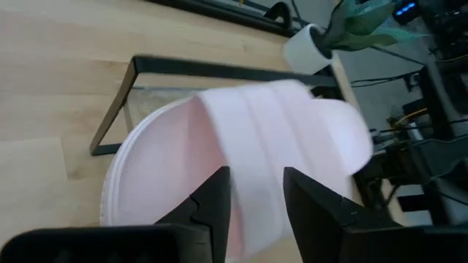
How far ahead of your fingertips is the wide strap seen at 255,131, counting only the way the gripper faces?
0.019m

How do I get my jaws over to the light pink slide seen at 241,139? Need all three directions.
left 0.007m, then up 0.013m, then forward 0.013m

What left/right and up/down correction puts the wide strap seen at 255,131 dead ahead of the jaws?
left 0.000m, then up 0.014m

